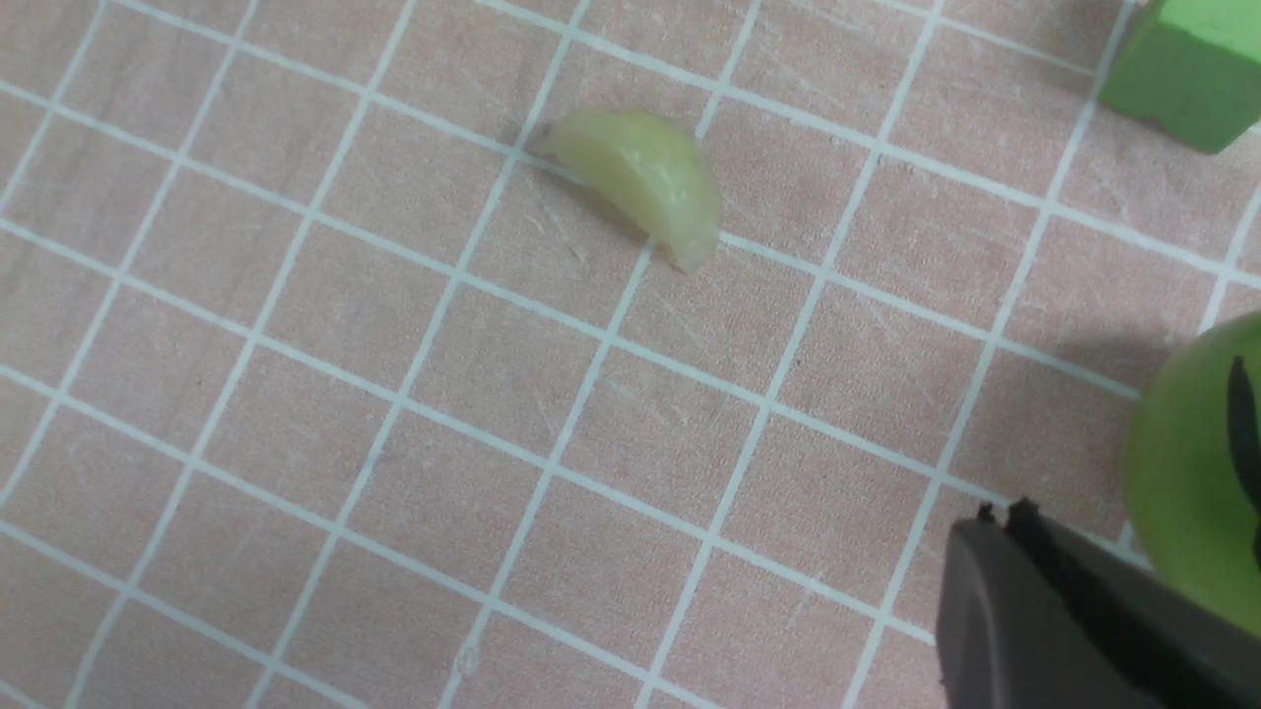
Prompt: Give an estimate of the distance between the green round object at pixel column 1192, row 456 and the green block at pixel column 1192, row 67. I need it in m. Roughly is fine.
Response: 0.10m.

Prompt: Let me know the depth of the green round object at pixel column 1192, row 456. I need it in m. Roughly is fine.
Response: 0.18m.

